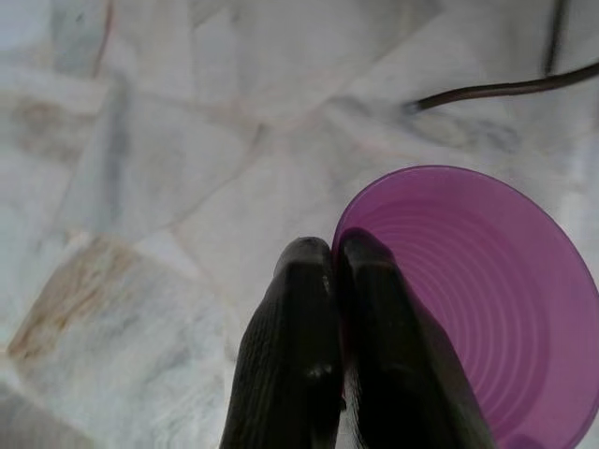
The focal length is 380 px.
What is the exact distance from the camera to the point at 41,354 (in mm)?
731

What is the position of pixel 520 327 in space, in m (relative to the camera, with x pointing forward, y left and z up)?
(0.117, -0.067, -0.032)

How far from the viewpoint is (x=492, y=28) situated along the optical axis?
84.9cm

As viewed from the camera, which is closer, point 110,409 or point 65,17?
point 110,409

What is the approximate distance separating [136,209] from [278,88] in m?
0.400

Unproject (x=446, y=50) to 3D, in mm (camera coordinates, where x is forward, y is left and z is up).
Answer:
(840, -318, 389)

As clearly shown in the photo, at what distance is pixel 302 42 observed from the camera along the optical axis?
2.806 feet

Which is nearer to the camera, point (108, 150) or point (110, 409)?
point (110, 409)

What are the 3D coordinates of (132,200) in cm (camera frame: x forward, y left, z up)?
(80.1, 36.2, 5.3)

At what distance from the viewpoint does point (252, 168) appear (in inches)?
31.58

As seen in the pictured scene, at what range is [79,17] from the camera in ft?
2.919

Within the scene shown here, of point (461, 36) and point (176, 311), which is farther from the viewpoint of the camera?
point (461, 36)

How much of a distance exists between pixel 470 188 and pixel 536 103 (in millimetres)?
859

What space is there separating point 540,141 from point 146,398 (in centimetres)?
93.5

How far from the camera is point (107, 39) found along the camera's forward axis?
2.869 ft

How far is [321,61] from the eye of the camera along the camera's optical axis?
0.844 metres

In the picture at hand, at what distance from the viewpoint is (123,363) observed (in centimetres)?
71.7

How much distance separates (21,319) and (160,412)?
341 millimetres

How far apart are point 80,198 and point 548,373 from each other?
2.939 feet

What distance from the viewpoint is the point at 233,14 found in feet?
2.871

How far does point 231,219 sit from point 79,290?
334 mm
